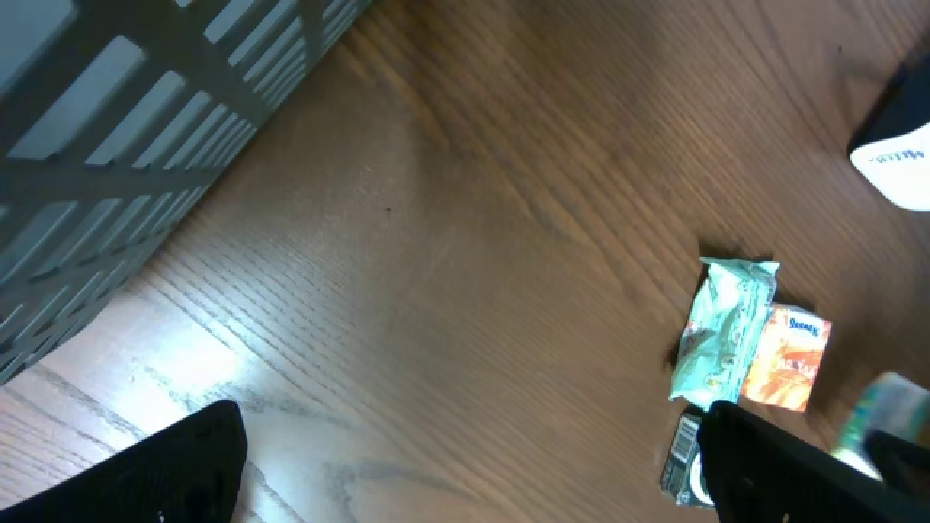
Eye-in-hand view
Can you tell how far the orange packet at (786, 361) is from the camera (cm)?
Roughly 34.9 centimetres
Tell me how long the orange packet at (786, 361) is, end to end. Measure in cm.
Roughly 7.6 centimetres
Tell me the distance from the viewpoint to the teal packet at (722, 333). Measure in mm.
Roughly 332 millimetres
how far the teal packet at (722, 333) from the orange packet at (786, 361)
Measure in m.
Roughly 0.065 metres
